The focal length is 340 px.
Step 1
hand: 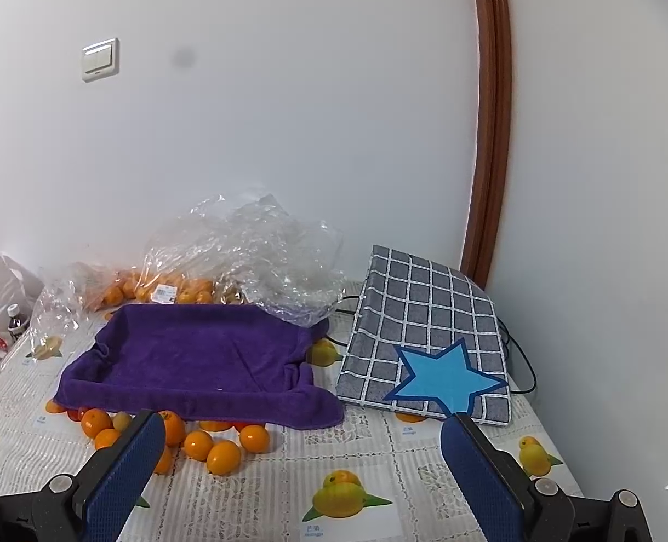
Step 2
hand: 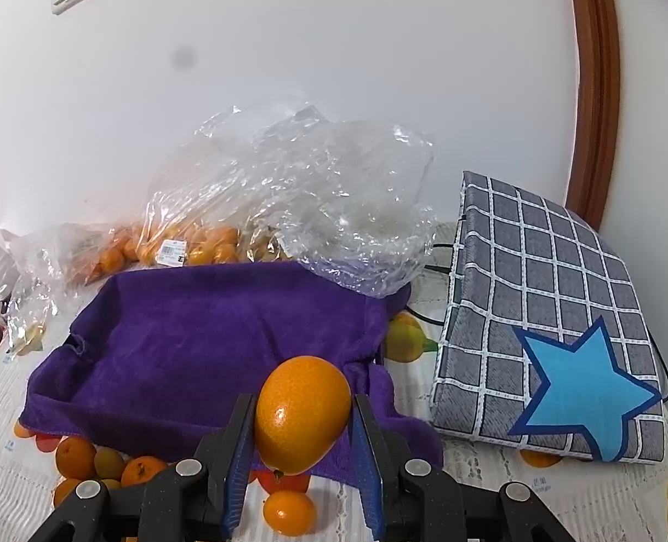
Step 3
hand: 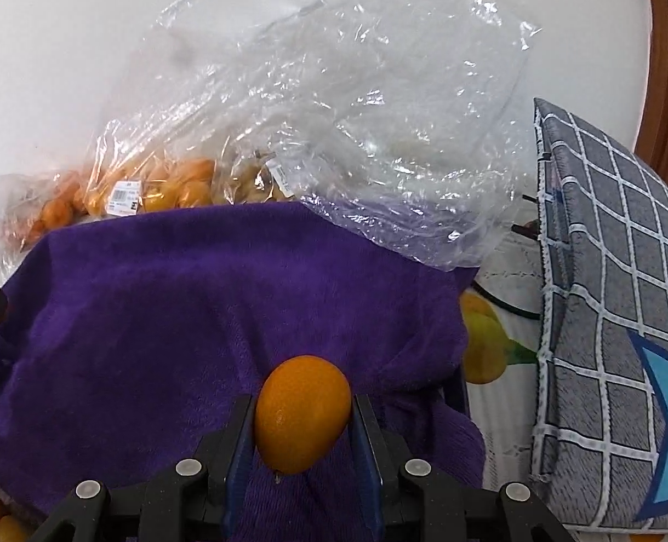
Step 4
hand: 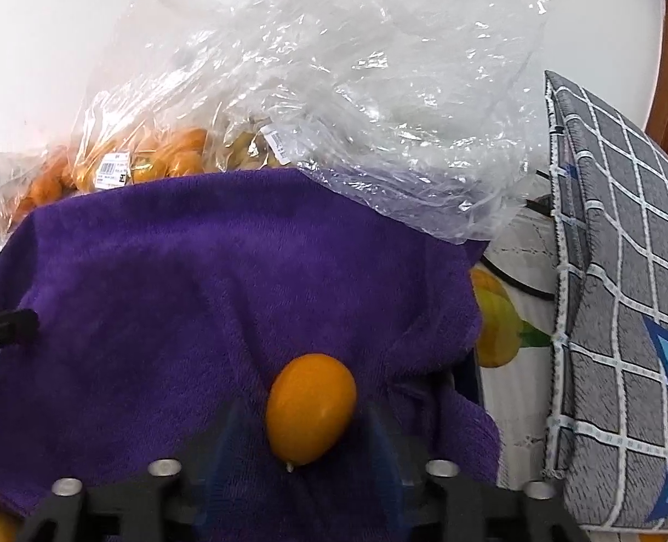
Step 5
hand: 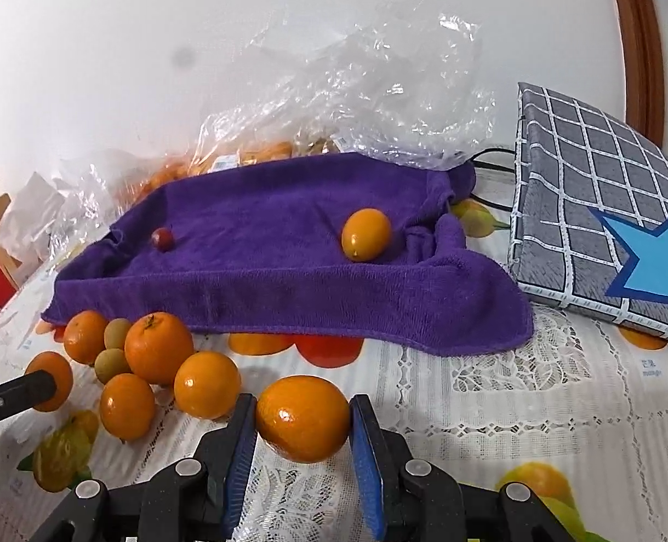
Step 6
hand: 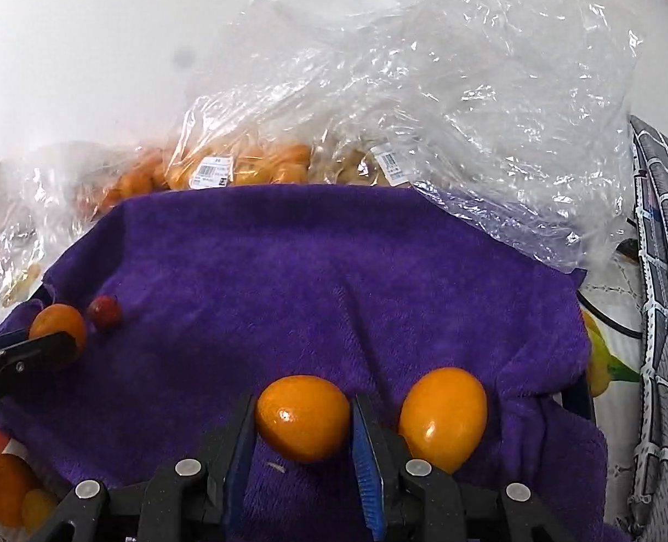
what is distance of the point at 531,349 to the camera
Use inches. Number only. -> 5.0
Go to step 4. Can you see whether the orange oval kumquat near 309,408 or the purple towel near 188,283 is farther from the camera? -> purple towel
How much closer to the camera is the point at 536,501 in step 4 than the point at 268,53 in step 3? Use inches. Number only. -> 8.3
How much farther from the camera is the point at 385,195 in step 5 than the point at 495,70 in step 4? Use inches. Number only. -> 6.4
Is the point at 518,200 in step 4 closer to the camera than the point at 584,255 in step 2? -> Yes
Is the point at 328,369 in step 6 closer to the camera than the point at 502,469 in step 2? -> Yes
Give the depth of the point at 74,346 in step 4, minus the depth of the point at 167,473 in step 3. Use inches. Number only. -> 3.6
